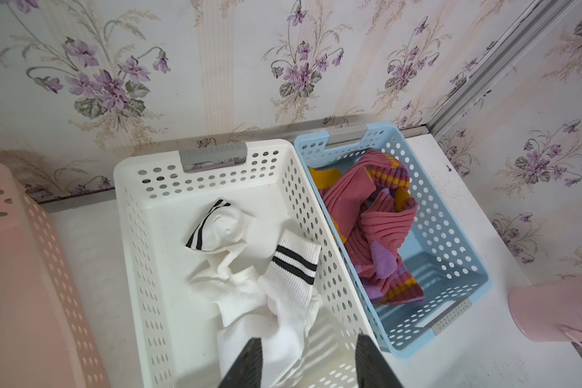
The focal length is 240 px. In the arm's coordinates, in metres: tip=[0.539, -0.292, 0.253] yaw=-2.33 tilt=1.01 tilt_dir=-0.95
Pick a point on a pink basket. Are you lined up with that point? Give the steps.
Pink basket: at (34, 344)
Going straight down, the gripper lands at: (255, 353)
Offset right in the picture ≈ -0.215 m
Offset up in the picture ≈ 0.007 m
Picture right, in the arm's axes = (cos(yaw), sin(yaw)) = (cos(-2.33), sin(-2.33)) = (-0.688, -0.725)
Picture up, in the arm's axes = (-sin(yaw), cos(yaw)) = (0.725, -0.688)
Move = offset right × picture right + offset up × picture up = -0.215 × (-0.688, -0.725) + 0.007 × (0.725, -0.688) = (0.153, 0.151) m
Target = tip + move = (0.539, -0.292) + (0.153, 0.151) = (0.692, -0.141) m
Distance to move = √(0.153² + 0.151²) = 0.215 m
Lined up (within 0.02 m)? 0.215 ≥ 0.02, so no
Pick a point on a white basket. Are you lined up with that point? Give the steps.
White basket: at (166, 198)
Going straight down, the gripper lands at: (255, 353)
Offset right in the picture ≈ -0.138 m
Offset up in the picture ≈ 0.172 m
Picture right, in the arm's axes = (cos(yaw), sin(yaw)) = (cos(-2.33), sin(-2.33)) = (-0.688, -0.725)
Picture up, in the arm's axes = (-sin(yaw), cos(yaw)) = (0.725, -0.688)
Move = offset right × picture right + offset up × picture up = -0.138 × (-0.688, -0.725) + 0.172 × (0.725, -0.688) = (0.220, -0.018) m
Target = tip + move = (0.539, -0.292) + (0.220, -0.018) = (0.759, -0.310) m
Distance to move = √(0.220² + (-0.018)²) = 0.221 m
Lined up (within 0.02 m)? 0.221 ≥ 0.02, so no
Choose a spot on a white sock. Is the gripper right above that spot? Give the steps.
White sock: at (237, 294)
Going straight down, the gripper lands at: (255, 353)
Offset right in the picture ≈ -0.030 m
Offset up in the picture ≈ 0.056 m
Picture right, in the arm's axes = (cos(yaw), sin(yaw)) = (cos(-2.33), sin(-2.33)) = (-0.688, -0.725)
Picture up, in the arm's axes = (-sin(yaw), cos(yaw)) = (0.725, -0.688)
Move = offset right × picture right + offset up × picture up = -0.030 × (-0.688, -0.725) + 0.056 × (0.725, -0.688) = (0.061, -0.017) m
Target = tip + move = (0.539, -0.292) + (0.061, -0.017) = (0.600, -0.309) m
Distance to move = √(0.061² + (-0.017)²) = 0.063 m
Lined up (within 0.02 m)? 0.063 ≥ 0.02, so no
